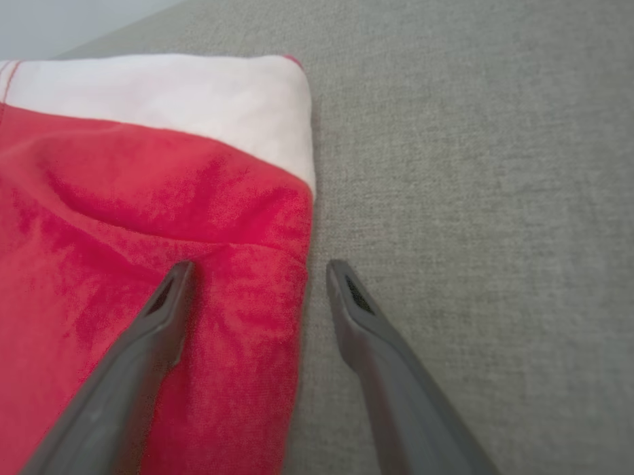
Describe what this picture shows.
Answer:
A folded red and white piece of fabric lies on a plain grey surface, with two dark gripper fingers reaching in from the bottom.
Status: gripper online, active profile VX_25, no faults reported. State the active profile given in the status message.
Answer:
VX_25
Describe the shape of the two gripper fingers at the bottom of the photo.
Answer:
Long, with narrow, rounded tips
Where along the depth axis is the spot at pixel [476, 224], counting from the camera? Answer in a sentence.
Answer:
From where the picture was taken, the spot at pixel [476, 224] is about 9.6 cm away.
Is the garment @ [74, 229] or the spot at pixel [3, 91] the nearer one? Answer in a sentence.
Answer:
Between the garment @ [74, 229] and the spot at pixel [3, 91], the lens is nearest to the garment @ [74, 229].
